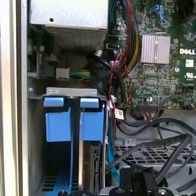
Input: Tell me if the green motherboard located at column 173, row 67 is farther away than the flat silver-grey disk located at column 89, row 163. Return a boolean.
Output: True
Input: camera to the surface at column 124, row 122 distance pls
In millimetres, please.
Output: 341 millimetres
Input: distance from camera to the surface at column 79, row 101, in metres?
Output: 0.212 metres
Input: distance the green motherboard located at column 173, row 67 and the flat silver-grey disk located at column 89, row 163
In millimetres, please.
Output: 212 millimetres
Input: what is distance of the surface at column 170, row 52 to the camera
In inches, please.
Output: 13.4 inches
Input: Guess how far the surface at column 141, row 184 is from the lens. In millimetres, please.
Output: 136 millimetres
